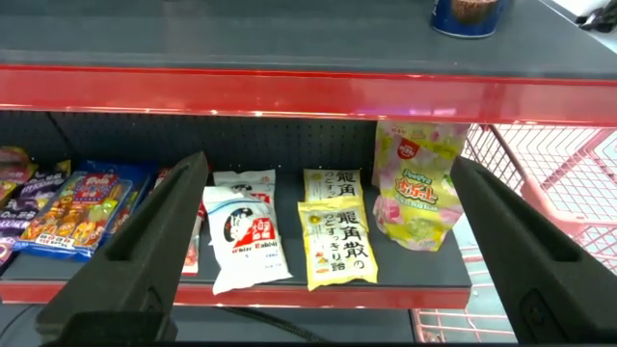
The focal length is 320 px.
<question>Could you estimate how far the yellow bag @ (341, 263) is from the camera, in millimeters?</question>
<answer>About 496 millimeters.</answer>
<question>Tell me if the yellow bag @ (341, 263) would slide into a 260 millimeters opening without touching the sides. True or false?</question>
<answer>true</answer>
